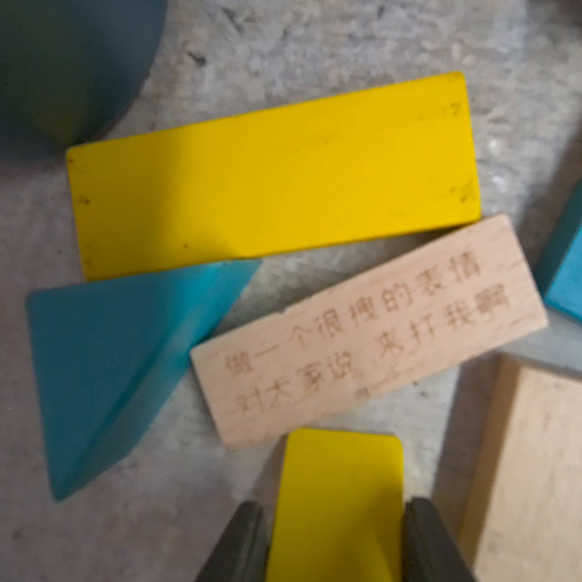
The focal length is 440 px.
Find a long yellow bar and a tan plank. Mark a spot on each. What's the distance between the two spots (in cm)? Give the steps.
Long yellow bar: pixel (352, 167), depth: about 9.4 cm
Tan plank: pixel (439, 306), depth: about 9.3 cm
Gap across the image: about 3.3 cm
Depth gap = 9.4 - 9.3 = 0.1 cm
Total distance = sqrt(gap across the image^2 + depth gap^2) = sqrt(3.3^2 + 0.1^2) = 3.3 cm
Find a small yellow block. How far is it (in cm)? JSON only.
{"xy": [334, 560], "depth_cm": 8.9}
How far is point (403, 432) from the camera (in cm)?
10.9
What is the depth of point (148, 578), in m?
0.117
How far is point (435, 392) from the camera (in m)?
0.107
